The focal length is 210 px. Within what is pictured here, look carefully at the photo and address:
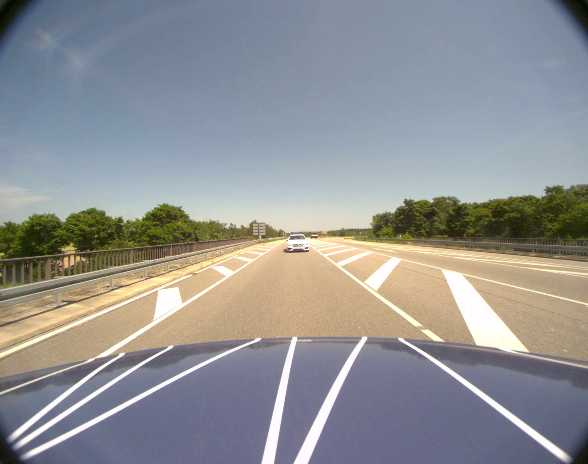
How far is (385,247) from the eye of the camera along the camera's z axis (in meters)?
21.6

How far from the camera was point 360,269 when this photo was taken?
880cm

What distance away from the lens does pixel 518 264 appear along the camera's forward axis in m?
10.4

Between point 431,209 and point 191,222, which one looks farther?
point 431,209

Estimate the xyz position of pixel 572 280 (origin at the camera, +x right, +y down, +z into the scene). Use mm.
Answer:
(9203, 1542, 6848)

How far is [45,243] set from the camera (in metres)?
34.9

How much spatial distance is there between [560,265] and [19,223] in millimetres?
66315

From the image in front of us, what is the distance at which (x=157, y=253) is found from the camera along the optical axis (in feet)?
30.5

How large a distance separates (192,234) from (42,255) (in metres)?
24.4

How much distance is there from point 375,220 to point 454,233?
43.2 meters

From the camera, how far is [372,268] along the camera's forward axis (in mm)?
9045

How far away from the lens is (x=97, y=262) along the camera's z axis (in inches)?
253

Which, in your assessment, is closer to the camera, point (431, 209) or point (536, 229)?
point (536, 229)

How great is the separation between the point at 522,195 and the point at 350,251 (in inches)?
2076

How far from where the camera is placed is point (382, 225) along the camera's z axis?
55365 mm

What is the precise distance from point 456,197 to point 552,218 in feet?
42.1

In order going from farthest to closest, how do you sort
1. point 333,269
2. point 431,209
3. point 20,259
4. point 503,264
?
1. point 431,209
2. point 20,259
3. point 503,264
4. point 333,269

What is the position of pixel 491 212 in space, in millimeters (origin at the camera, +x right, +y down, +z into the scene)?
(44218, -4829, 46510)

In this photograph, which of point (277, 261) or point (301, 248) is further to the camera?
point (301, 248)

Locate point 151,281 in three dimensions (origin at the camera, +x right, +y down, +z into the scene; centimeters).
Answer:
(-516, 169, 741)

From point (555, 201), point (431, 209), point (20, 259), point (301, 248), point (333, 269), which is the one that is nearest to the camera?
point (333, 269)

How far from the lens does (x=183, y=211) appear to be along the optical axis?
40.8 meters

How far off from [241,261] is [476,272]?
11583 mm
